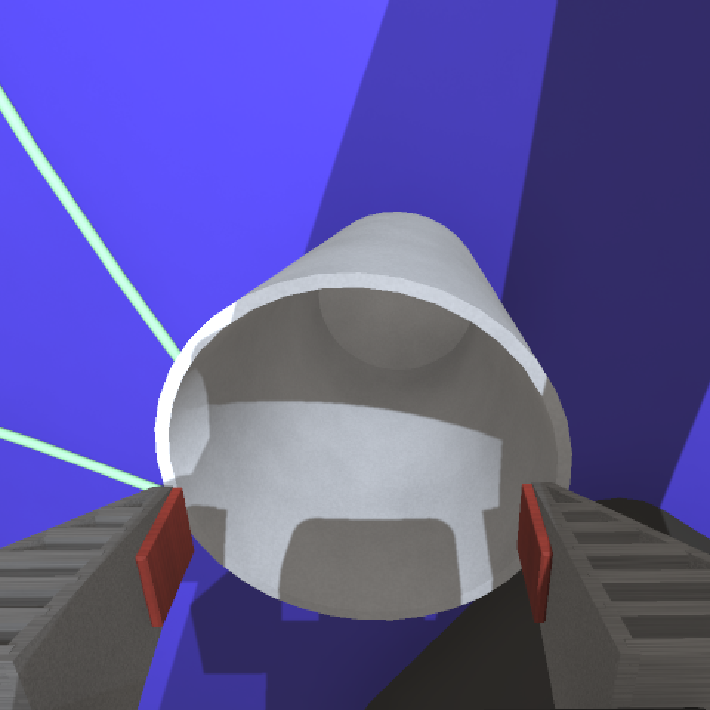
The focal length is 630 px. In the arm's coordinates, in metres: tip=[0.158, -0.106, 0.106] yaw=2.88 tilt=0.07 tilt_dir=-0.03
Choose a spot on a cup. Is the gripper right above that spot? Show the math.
Cup: pixel (364, 428)
Where the gripper would land: (399, 291)
Gap right in the image ≈ -0.010 m
Gap up in the image ≈ -0.036 m
Image right, in the arm's axes = (cos(yaw), sin(yaw)) = (cos(2.88), sin(2.88)) = (-0.966, 0.259)
Image up, in the arm's axes = (-sin(yaw), cos(yaw)) = (-0.259, -0.966)
Move = gap right · image right + gap up · image up = -0.010 · (-0.966, 0.259) + (-0.036) · (-0.259, -0.966) = (0.019, 0.032) m
Goal = tip + move = (0.158, -0.106) + (0.019, 0.032) = (0.177, -0.074) m
Distance to move = √(0.019² + 0.032²) = 0.037 m
Lined up (within 0.02 m)? 0.037 ≥ 0.02, so no
